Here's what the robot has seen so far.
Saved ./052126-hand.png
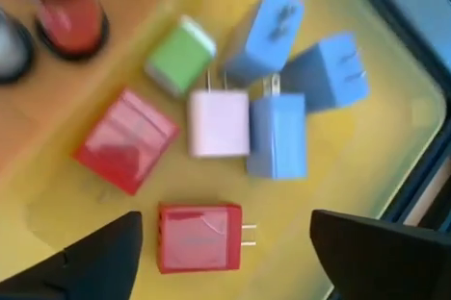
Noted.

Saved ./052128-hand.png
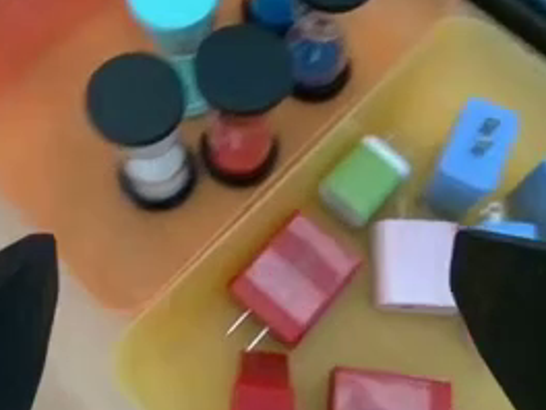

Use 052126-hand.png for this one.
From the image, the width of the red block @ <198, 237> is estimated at six centimetres.
